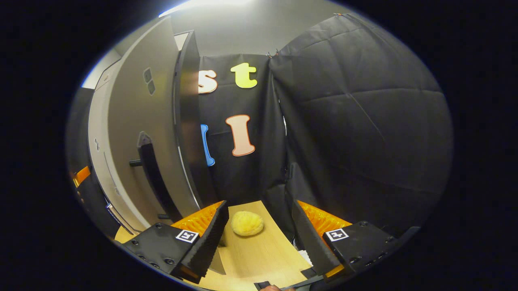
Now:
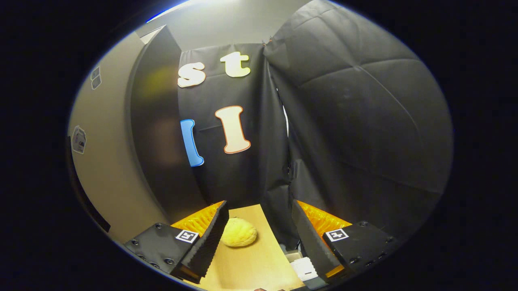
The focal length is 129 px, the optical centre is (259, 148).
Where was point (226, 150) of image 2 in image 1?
[234, 153]
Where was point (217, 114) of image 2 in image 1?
[227, 121]
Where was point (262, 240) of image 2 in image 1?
[268, 230]
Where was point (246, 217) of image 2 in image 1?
[252, 210]
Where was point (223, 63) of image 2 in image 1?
[233, 73]
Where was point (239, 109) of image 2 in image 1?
[247, 118]
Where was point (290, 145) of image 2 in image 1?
[287, 150]
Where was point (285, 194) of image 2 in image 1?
[282, 192]
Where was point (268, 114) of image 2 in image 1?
[271, 123]
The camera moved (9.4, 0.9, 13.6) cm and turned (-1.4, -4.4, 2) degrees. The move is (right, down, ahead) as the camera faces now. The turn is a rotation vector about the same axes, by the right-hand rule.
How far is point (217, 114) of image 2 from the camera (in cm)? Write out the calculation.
Same point in image 1: (227, 121)
Lens distortion: too large to triangulate
Depth by eye ~ 72.6 cm
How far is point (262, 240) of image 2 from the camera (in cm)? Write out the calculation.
Same point in image 1: (268, 230)
Lens distortion: too large to triangulate
Depth by eye ~ 44.8 cm
